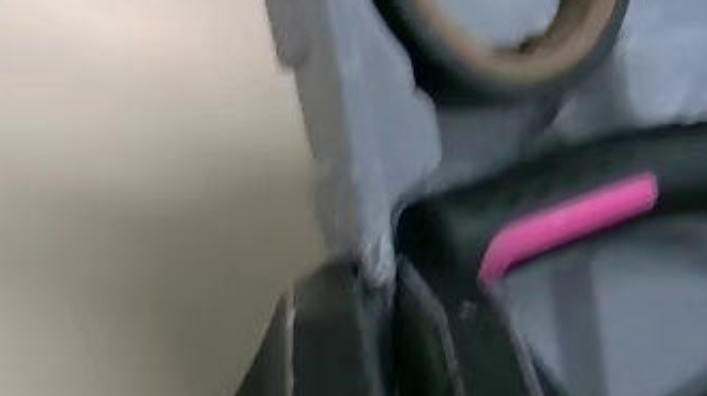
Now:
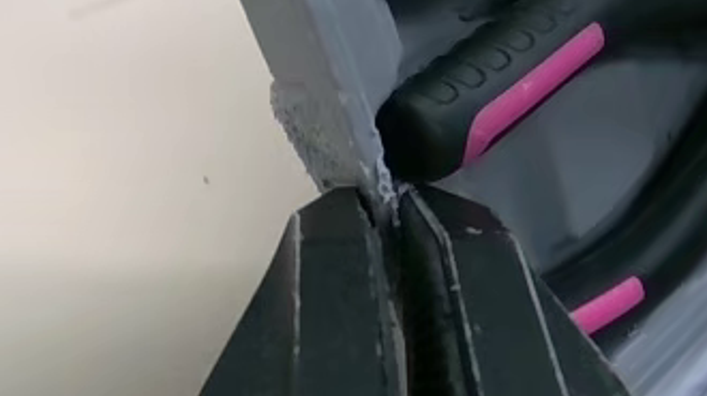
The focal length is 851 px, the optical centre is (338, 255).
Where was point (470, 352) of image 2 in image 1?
on the gripper
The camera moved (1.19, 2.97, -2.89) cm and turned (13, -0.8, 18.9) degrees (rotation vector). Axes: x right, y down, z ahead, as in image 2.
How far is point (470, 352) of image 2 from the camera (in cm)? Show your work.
In image 1: it moves with the camera, so can't triangulate
Estimated depth ≈ 6.6 cm
